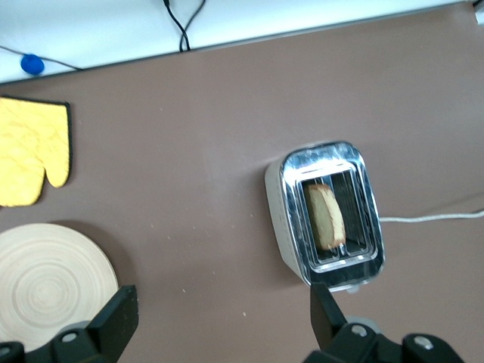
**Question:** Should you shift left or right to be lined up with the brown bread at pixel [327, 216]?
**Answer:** right

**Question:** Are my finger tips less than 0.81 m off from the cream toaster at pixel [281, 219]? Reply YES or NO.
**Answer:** YES

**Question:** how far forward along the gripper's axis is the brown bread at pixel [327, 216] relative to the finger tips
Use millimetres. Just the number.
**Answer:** 288

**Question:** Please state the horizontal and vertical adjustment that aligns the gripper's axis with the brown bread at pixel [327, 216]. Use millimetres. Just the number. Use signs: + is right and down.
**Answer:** 143, 27

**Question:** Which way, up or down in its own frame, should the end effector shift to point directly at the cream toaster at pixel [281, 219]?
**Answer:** down

